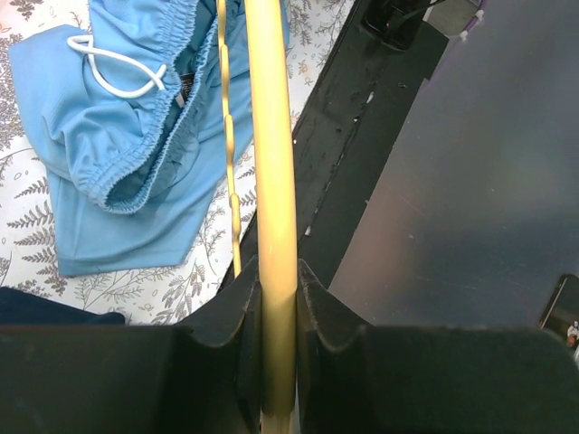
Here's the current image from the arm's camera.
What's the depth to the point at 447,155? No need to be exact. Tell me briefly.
The range from the camera to the point at 447,155 is 47cm.
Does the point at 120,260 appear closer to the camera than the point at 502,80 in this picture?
yes
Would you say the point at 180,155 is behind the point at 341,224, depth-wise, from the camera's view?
no
